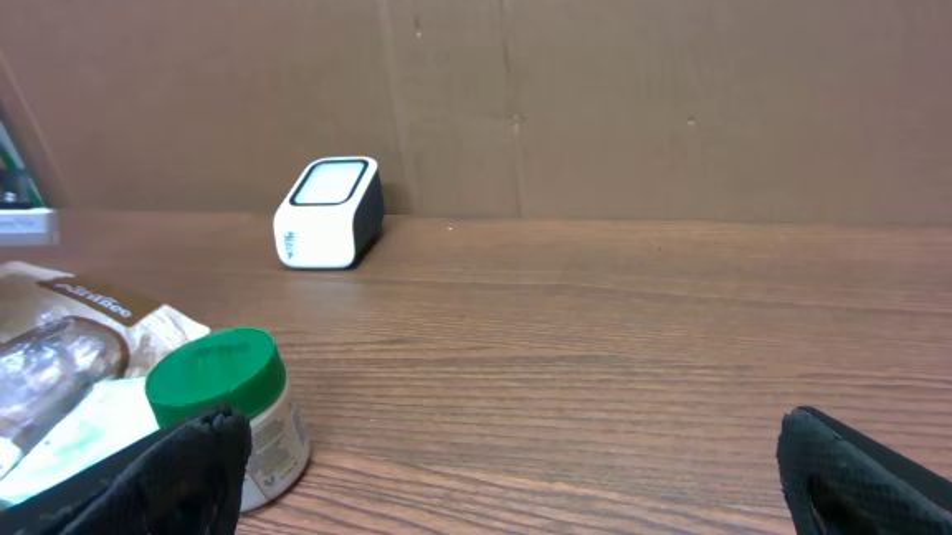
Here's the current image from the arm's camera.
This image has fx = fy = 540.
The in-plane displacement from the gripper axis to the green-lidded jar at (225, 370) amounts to 0.16m left and 0.11m down.
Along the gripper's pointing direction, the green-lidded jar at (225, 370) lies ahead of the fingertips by 0.16m.
